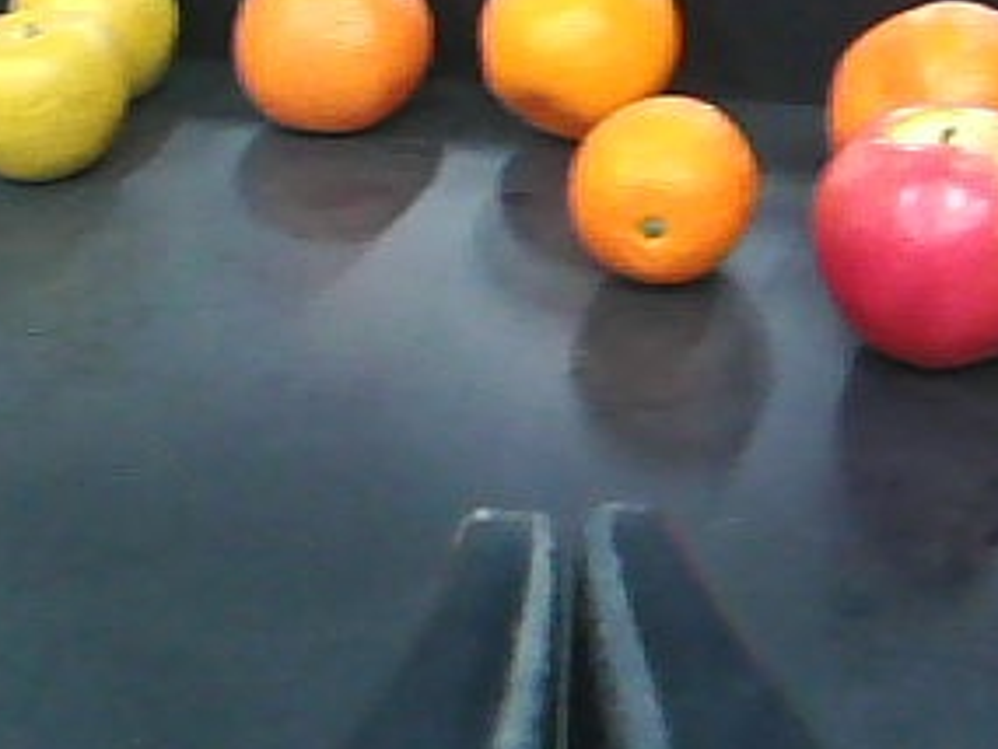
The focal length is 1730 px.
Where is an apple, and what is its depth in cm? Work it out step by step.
Pixel: (947, 211)
Edge pixels: (948, 110), (948, 365)
Size in the image = 365 − 110 = 255 px
Actual size ≈ 9.2 cm
Distance from the camera = focal length × actual size / size in the image = 1730 × 9.2 / 255 = 62.4 cm
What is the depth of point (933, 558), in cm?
54.1
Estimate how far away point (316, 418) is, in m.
0.634
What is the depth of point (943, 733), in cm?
47.4
